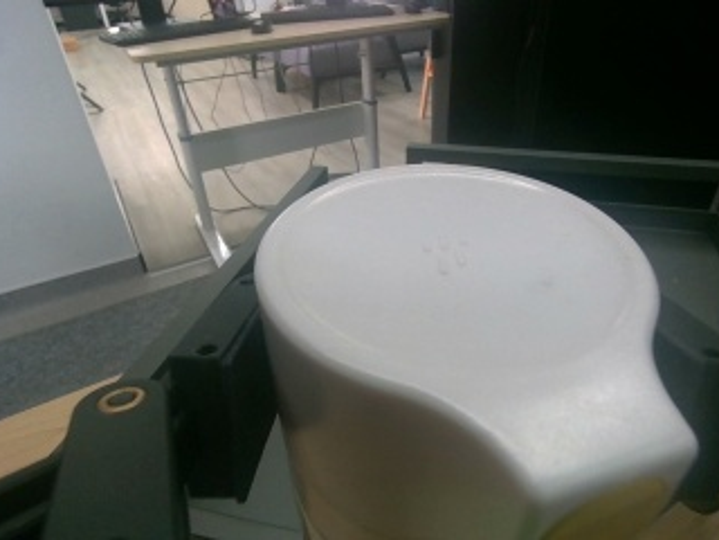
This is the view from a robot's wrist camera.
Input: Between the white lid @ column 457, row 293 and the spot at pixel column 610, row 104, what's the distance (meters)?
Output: 1.259 m
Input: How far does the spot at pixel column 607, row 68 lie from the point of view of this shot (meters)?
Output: 1.091 m
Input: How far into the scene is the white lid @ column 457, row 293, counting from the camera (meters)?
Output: 0.069 m
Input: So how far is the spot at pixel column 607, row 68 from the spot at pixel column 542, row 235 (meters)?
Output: 1.240 m
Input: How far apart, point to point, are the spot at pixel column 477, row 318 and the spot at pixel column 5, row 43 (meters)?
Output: 1.825 m
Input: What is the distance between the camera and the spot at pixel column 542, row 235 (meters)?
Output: 0.079 m
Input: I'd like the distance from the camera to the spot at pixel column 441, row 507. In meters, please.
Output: 0.062 m
